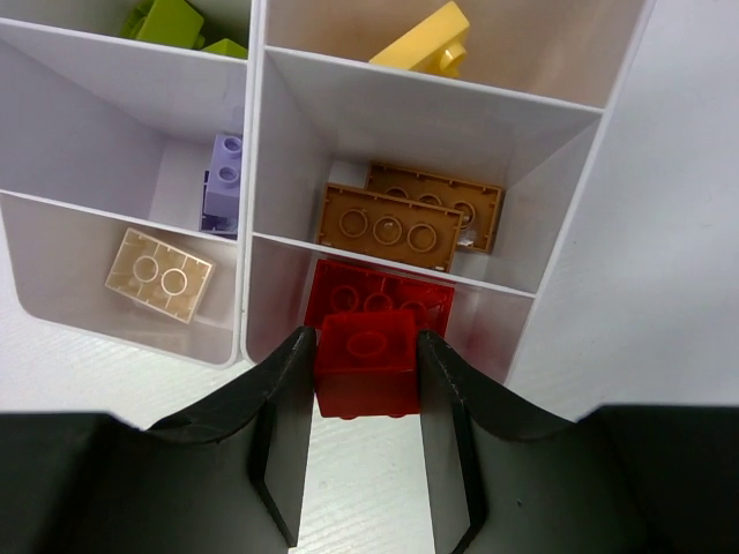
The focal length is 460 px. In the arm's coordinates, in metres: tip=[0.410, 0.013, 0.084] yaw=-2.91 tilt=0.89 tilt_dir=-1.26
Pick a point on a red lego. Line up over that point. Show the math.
Red lego: pixel (367, 360)
Spot straight below the gripper: (365, 338)
Error right in the picture ≈ 0.003 m
Error up in the picture ≈ -0.004 m
Picture right, in the arm's axes = (cos(yaw), sin(yaw)) = (cos(-2.91), sin(-2.91)) = (-0.973, -0.230)
Picture up, in the arm's axes = (-sin(yaw), cos(yaw)) = (0.230, -0.973)
Move = error right · picture right + error up · picture up = 0.003 · (-0.973, -0.230) + (-0.004) · (0.230, -0.973) = (-0.004, 0.003) m
Goal = tip + move = (0.410, 0.013) + (-0.004, 0.003) = (0.406, 0.016) m
Length of the move = √((-0.004)² + 0.003²) = 0.005 m
Lined up before the move (within 0.02 m)? 0.005 < 0.02, so yes
